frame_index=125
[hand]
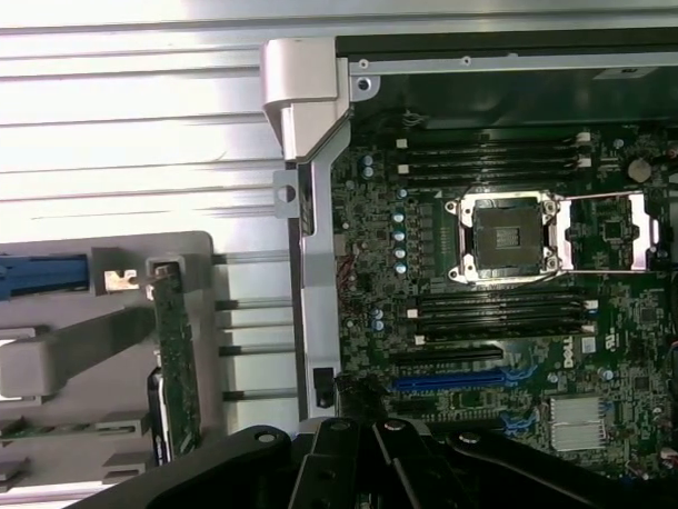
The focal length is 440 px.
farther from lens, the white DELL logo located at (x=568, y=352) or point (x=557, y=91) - The white DELL logo located at (x=568, y=352)
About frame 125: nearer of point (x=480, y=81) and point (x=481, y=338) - Point (x=480, y=81)
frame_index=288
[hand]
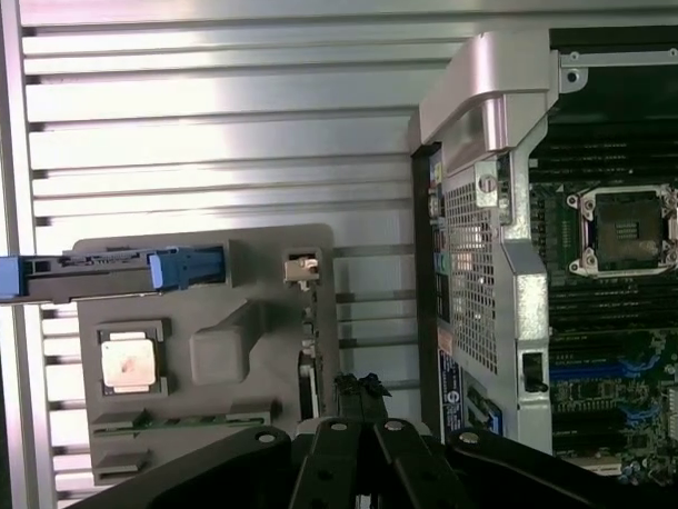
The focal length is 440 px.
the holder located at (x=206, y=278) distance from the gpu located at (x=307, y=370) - 94 mm
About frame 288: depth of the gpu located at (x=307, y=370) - 303 mm
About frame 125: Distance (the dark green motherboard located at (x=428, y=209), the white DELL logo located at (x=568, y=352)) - 171 mm
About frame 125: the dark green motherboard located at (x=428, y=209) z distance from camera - 356 mm
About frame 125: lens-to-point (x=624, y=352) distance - 370 mm
